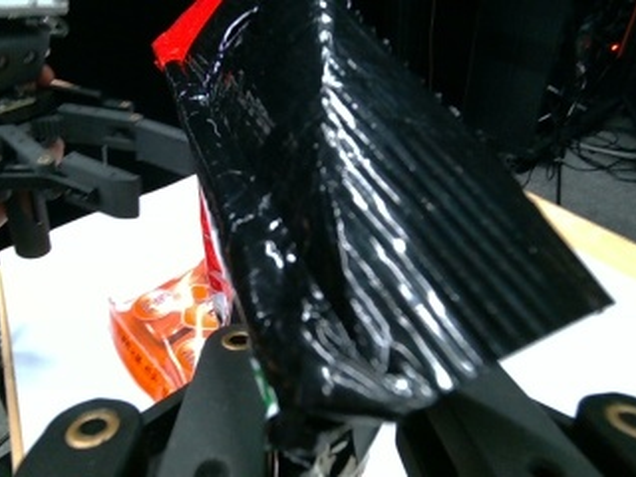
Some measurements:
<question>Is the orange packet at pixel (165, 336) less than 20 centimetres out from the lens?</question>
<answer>nope</answer>
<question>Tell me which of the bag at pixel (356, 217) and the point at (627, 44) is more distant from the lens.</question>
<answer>the point at (627, 44)</answer>
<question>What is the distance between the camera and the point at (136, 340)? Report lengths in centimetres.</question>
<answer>35.6 centimetres</answer>
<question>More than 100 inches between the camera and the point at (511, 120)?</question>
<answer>nope</answer>
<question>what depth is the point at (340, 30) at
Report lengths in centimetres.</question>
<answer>7.0 centimetres</answer>
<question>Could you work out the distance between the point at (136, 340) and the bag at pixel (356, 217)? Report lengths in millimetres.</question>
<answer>352 millimetres</answer>
